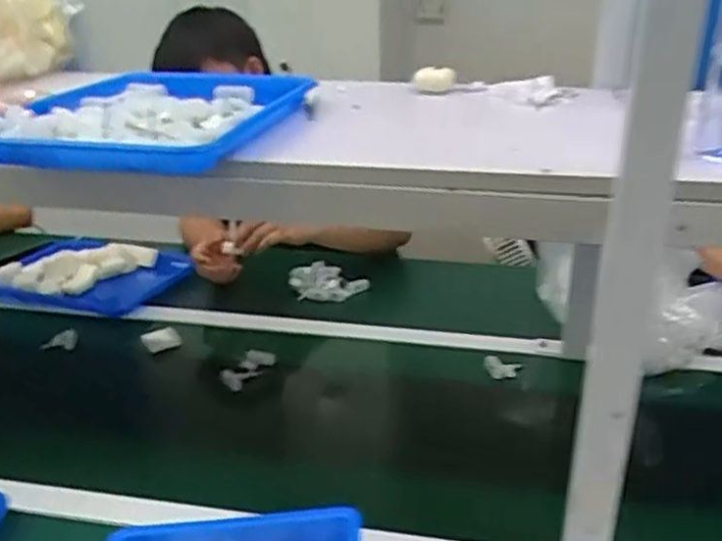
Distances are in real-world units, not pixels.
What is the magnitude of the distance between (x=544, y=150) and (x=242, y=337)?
0.530 meters

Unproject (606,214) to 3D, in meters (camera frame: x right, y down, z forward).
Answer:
(0.190, -0.044, 0.541)

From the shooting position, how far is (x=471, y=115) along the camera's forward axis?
0.711 meters

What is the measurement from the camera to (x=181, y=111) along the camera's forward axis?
0.659m

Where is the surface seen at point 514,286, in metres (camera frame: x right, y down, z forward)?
(0.234, 0.025, 1.071)

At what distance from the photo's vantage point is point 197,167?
577mm

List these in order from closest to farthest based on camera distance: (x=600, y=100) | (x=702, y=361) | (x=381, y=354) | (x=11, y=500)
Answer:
(x=600, y=100) → (x=11, y=500) → (x=702, y=361) → (x=381, y=354)

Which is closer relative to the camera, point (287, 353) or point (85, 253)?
point (287, 353)

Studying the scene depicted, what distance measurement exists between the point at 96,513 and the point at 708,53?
730 millimetres

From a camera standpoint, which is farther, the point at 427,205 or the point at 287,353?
the point at 287,353

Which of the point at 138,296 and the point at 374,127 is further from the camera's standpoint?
the point at 138,296

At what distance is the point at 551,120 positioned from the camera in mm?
708

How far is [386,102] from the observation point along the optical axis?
0.747 meters

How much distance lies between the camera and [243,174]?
596 millimetres

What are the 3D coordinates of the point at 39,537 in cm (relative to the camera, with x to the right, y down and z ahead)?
(-33.7, 28.1, 76.7)

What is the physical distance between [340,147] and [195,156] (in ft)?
0.920

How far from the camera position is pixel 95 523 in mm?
768

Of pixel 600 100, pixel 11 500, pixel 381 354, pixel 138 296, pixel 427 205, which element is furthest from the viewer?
pixel 138 296

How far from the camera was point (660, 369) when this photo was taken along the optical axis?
2.953 feet

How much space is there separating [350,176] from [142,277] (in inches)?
29.53

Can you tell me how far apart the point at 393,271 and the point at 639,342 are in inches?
14.76

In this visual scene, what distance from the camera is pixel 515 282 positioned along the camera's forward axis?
1.069m

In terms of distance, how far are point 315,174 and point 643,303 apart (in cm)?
54.5
